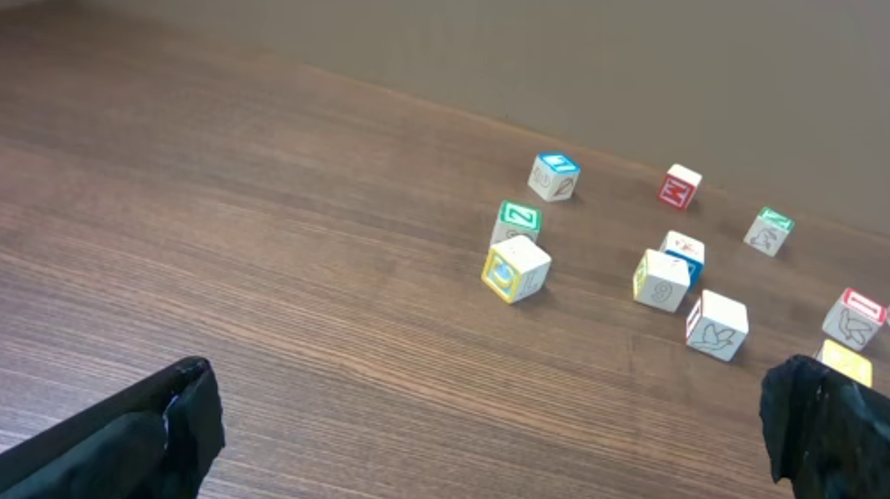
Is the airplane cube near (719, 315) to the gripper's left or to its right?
Right.
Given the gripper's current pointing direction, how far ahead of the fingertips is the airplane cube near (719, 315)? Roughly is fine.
23 cm.
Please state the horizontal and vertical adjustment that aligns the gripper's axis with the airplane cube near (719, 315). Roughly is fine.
Right by 14 cm / down by 17 cm.
